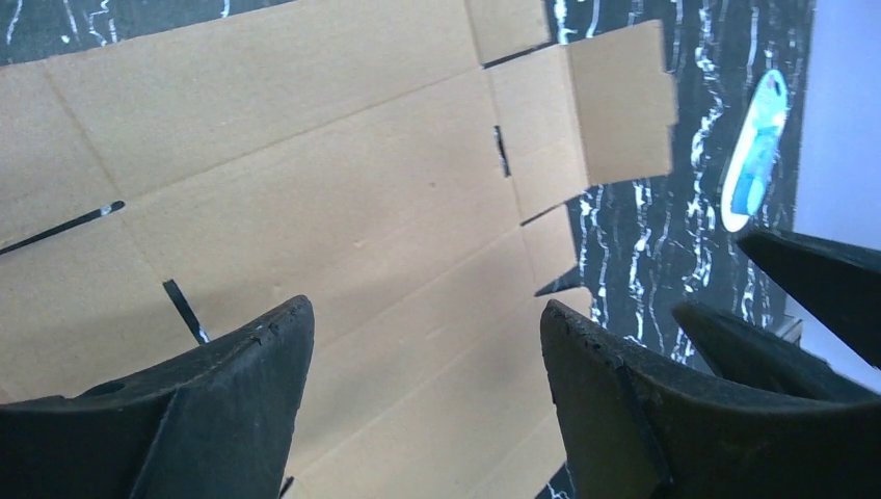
Query: Tell the distance of the fingers tips to the cardboard @ (283, 134).
Result: Right now, the cardboard @ (283, 134) is 0.094 metres from the gripper tips.
